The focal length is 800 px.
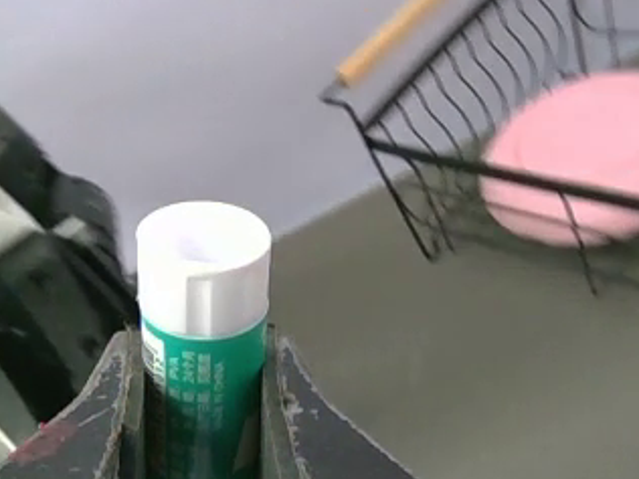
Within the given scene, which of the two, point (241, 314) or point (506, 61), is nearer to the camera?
point (241, 314)

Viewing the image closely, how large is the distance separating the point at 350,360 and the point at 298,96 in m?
0.289

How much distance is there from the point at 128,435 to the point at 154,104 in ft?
2.423

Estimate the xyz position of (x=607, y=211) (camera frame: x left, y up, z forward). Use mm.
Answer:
(-225, 22, 649)

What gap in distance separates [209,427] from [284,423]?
0.024 metres

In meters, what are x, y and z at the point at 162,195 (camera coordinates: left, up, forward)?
(0.175, 0.049, 0.871)

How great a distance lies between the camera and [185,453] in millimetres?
121

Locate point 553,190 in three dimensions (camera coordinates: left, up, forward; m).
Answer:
(-0.155, 0.032, 0.550)

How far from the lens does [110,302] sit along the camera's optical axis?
1.011ft

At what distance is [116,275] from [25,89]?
50.8 centimetres

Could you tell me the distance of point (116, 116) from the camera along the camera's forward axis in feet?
2.621

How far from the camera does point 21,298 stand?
29.5 centimetres

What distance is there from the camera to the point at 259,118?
83.9 cm

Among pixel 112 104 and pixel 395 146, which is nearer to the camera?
pixel 395 146

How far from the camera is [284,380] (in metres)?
0.115

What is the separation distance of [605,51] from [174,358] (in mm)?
817

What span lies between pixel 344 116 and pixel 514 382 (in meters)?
0.357

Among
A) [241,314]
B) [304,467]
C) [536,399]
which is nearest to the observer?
[304,467]

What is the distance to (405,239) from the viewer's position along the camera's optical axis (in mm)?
787

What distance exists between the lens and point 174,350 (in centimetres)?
11.3

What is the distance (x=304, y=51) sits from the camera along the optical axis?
80.4 centimetres

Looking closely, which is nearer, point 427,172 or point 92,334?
point 92,334

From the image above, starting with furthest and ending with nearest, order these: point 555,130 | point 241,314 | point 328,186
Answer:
point 328,186, point 555,130, point 241,314
